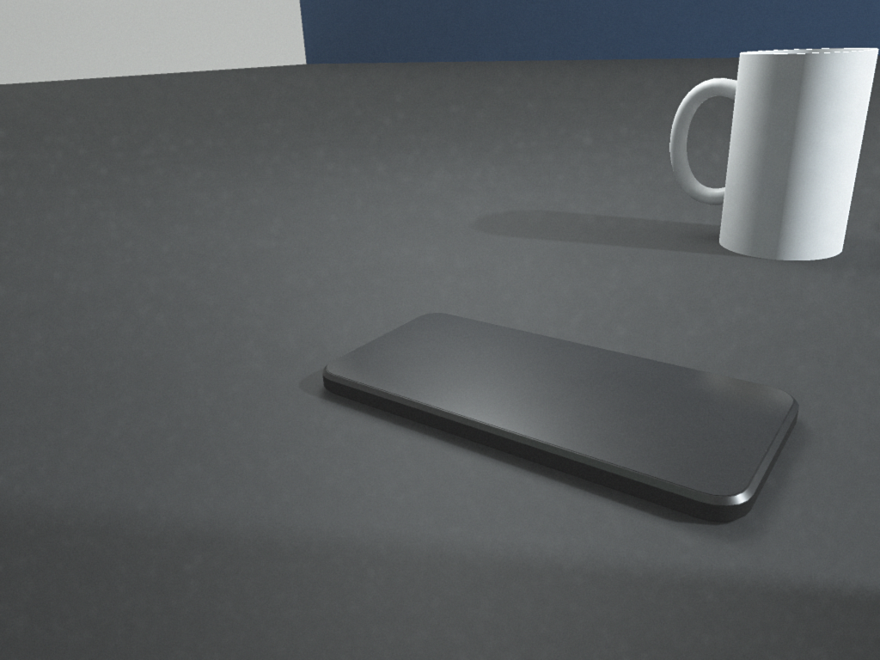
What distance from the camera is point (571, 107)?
48.88 inches

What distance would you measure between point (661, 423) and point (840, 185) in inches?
9.45

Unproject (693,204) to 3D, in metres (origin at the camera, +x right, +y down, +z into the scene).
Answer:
(0.188, -0.093, 0.524)

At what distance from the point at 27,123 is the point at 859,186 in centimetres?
148.5

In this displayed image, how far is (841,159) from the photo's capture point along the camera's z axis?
1.220 ft

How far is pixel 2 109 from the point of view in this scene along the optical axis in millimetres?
1845

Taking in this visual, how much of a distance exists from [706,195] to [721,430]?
25.7 cm

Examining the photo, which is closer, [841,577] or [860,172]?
[841,577]

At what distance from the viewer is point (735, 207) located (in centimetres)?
40.4

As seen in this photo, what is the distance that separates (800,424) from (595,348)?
7.6cm

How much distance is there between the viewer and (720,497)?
185 mm

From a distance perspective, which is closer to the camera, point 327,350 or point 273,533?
point 273,533

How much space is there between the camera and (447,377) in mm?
256

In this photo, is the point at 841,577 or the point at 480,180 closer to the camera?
the point at 841,577

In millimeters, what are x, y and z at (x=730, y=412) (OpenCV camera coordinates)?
(93, 26, 225)

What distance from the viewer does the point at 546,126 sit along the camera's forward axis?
1.004 metres

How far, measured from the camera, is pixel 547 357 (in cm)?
26.8
